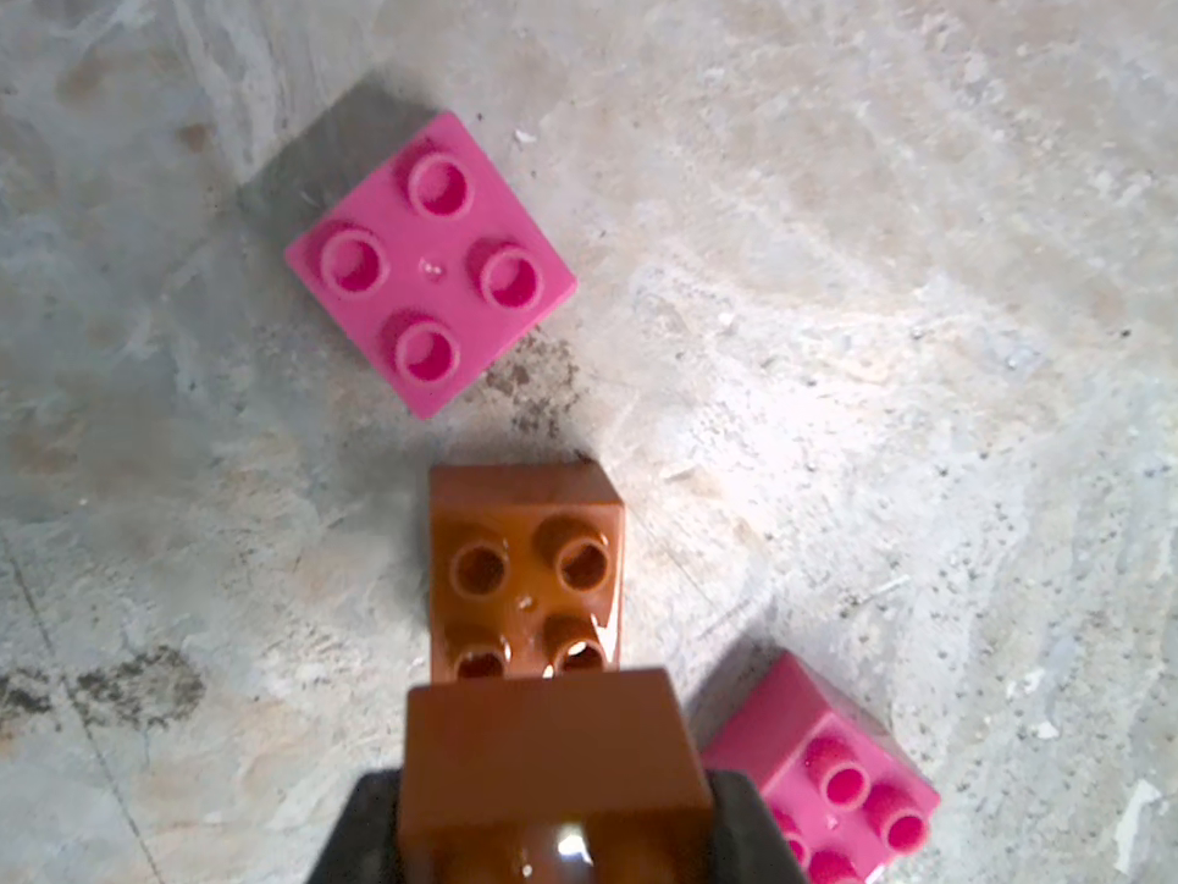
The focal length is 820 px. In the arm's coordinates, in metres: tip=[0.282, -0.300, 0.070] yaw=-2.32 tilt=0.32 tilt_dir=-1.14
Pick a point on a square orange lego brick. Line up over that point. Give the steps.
Square orange lego brick: pixel (558, 852)
Where the gripper would land: (547, 807)
Gap right in the image ~ 0.000 m
Gap up in the image ~ 0.008 m, ignoring height (the point only appears below the landing spot because of the viewpoint)
Image right, in the arm's axes = (cos(yaw), sin(yaw)) = (cos(-2.32), sin(-2.32)) = (-0.681, -0.732)
Image up, in the arm's axes = (-sin(yaw), cos(yaw)) = (0.732, -0.681)
Move = gap right * image right + gap up * image up = 0.000 * (-0.681, -0.732) + 0.008 * (0.732, -0.681) = (0.006, -0.005) m
New position = tip + move = (0.282, -0.300) + (0.006, -0.005) = (0.288, -0.305) m
Length of the move = sqrt(0.006**2 + (-0.005)**2) = 0.008 m
Lined up to begin with (within 0.02 m)? 0.008 < 0.02, so yes
